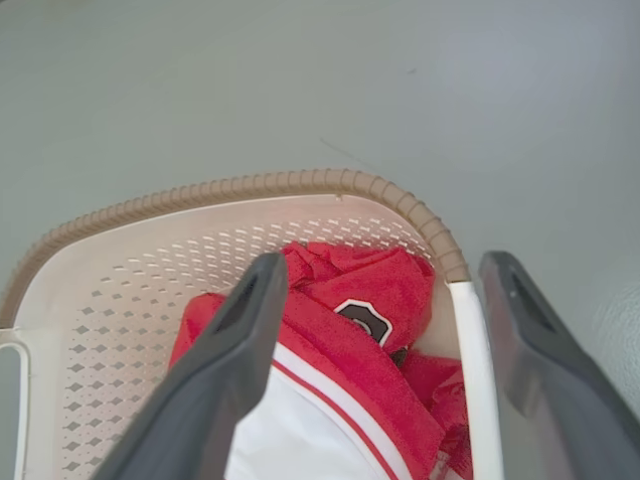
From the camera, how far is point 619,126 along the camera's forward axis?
0.281m

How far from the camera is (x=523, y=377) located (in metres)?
0.081

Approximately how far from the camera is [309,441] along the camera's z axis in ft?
0.888

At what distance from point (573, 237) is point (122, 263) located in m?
0.276

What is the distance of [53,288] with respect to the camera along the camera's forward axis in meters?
0.312

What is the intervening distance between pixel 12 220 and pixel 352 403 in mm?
459

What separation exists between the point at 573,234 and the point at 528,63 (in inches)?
4.68

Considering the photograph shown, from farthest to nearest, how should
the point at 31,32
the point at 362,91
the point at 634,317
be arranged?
the point at 31,32 → the point at 362,91 → the point at 634,317

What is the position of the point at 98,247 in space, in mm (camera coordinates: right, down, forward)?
(-128, 4, 300)

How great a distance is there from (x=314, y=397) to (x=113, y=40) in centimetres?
43.9

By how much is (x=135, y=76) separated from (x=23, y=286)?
10.61 inches

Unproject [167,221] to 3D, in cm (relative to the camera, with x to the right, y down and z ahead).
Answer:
(-8.5, -1.0, 28.7)

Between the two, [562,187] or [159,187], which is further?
[159,187]

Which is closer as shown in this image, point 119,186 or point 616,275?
point 616,275

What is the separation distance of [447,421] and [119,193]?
0.361 meters

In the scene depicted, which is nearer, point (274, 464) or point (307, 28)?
point (274, 464)

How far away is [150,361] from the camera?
14.30 inches

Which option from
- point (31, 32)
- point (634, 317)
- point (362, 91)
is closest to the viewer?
point (634, 317)

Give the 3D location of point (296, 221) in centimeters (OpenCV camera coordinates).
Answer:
(-1.2, -1.0, 27.0)

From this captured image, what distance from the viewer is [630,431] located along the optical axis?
0.063 meters

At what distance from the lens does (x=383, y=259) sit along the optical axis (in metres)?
0.280

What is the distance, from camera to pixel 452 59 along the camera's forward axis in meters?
0.340

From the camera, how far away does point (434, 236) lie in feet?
0.592
